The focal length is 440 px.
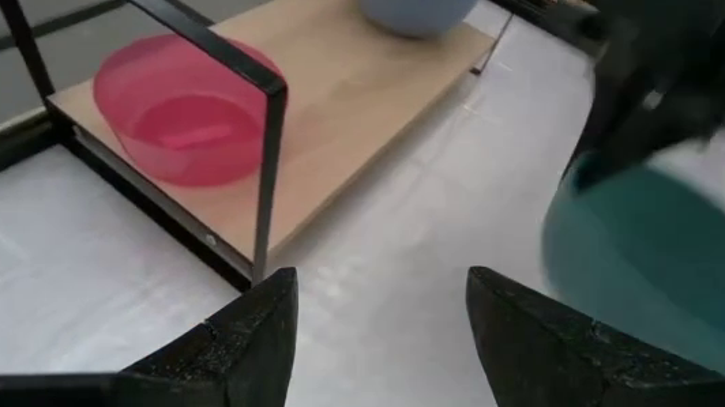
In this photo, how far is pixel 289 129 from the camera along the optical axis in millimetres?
338

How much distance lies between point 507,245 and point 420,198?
0.086 m

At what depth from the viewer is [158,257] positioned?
29.7 cm

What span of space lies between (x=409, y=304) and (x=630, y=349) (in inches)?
10.44

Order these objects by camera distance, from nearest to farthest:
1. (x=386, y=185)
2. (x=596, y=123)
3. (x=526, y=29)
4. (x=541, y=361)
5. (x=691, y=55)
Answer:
(x=541, y=361) < (x=691, y=55) < (x=596, y=123) < (x=386, y=185) < (x=526, y=29)

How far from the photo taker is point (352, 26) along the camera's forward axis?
45.3 centimetres

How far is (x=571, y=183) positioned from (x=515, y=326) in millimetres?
223

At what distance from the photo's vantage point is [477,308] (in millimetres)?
101

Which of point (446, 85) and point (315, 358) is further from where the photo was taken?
point (446, 85)

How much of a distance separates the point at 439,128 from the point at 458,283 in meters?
0.184

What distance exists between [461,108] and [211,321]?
1.524ft

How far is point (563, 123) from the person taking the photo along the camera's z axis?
531 mm

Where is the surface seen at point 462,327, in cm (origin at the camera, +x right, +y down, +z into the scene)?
(7.3, 9.1, 32.6)

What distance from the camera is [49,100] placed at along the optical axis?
29.7cm

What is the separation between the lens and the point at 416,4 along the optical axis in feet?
1.348

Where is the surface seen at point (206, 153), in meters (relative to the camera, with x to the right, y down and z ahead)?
(-0.095, -0.030, 0.263)

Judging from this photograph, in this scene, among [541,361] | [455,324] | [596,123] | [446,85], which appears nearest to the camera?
[541,361]

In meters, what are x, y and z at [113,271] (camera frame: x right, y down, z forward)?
(-0.165, 0.045, 0.283)

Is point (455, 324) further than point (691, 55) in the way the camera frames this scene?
Yes

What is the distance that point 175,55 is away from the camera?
31.2 centimetres

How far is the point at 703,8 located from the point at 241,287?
294 mm

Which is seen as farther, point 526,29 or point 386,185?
point 526,29

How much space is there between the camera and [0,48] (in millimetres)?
1424
